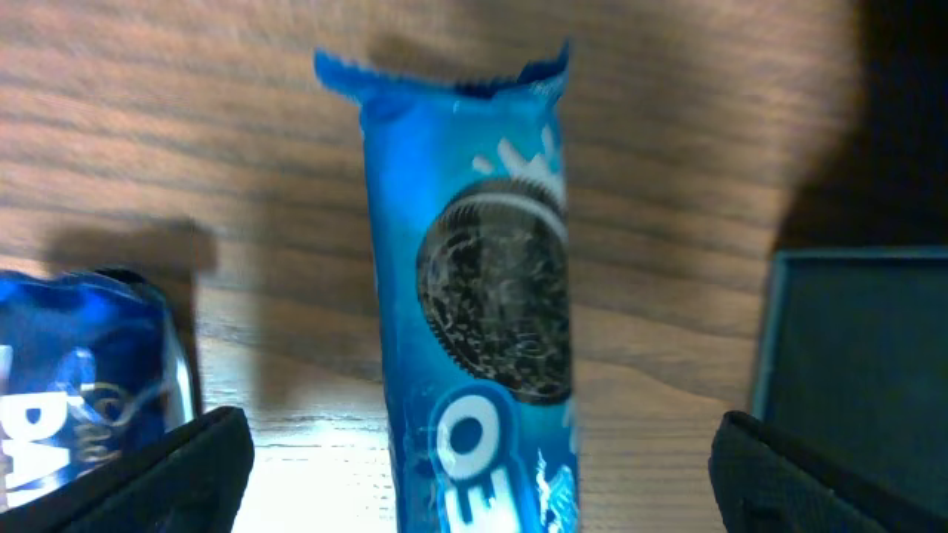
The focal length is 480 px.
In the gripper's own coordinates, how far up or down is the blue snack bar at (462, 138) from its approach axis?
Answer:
Move the gripper 5cm up.
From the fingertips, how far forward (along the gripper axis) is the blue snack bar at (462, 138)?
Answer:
Estimated 2cm.
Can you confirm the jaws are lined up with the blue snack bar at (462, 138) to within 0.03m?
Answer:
Nope.
